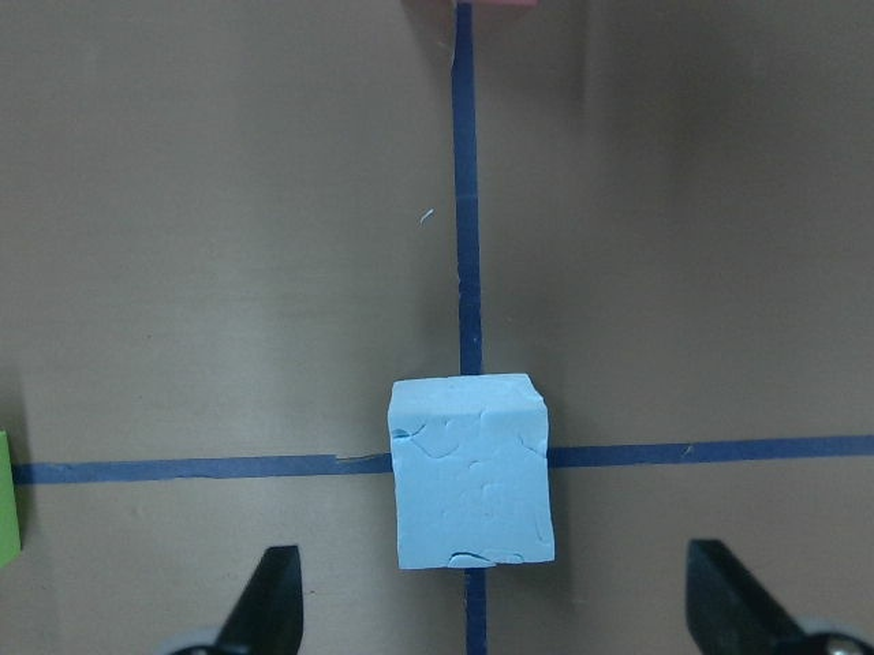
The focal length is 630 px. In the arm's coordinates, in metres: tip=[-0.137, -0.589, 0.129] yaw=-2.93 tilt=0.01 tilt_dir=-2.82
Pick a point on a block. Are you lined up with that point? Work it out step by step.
Block: pixel (469, 433)
Spot straight below the gripper: (473, 463)
Offset right in the image ≈ -0.002 m
Offset up in the image ≈ 0.012 m
Image right, in the arm's axes = (cos(yaw), sin(yaw)) = (cos(-2.93), sin(-2.93)) = (-0.978, -0.210)
Image up, in the arm's axes = (-sin(yaw), cos(yaw)) = (0.210, -0.978)
Move = offset right * image right + offset up * image up = -0.002 * (-0.978, -0.210) + 0.012 * (0.210, -0.978) = (0.004, -0.011) m
Target = tip + move = (-0.137, -0.589) + (0.004, -0.011) = (-0.133, -0.600) m
Distance to move = sqrt(0.004^2 + (-0.011)^2) = 0.012 m
Lined up (within 0.02 m)? 0.012 < 0.02, so yes
